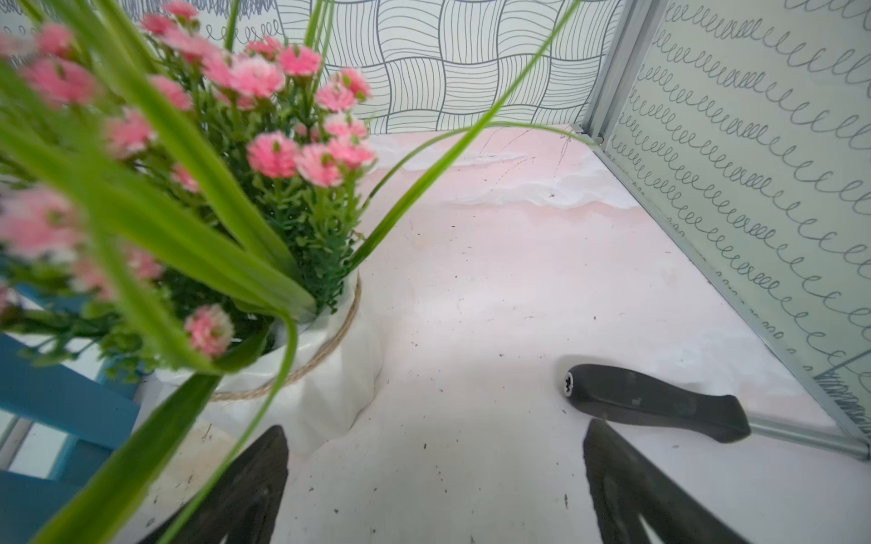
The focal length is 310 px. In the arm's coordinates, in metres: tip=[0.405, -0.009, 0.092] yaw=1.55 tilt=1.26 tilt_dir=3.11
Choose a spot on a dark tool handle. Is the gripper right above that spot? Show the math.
Dark tool handle: at (615, 393)
Going straight down, the gripper lands at: (429, 495)
Gap right in the picture ≈ 0.097 m
Gap up in the picture ≈ 0.039 m
Picture right, in the arm's axes = (cos(yaw), sin(yaw)) = (cos(1.55), sin(1.55)) = (0.021, 1.000)
Picture up, in the arm's axes = (-sin(yaw), cos(yaw)) = (-1.000, 0.021)
Move = gap right × picture right + gap up × picture up = 0.097 × (0.021, 1.000) + 0.039 × (-1.000, 0.021) = (-0.037, 0.098) m
New position = tip + move = (0.405, -0.009) + (-0.037, 0.098) = (0.368, 0.089) m
Distance to move = √((-0.037)² + 0.098²) = 0.105 m
Lined up (within 0.02 m)? 0.105 ≥ 0.02, so no
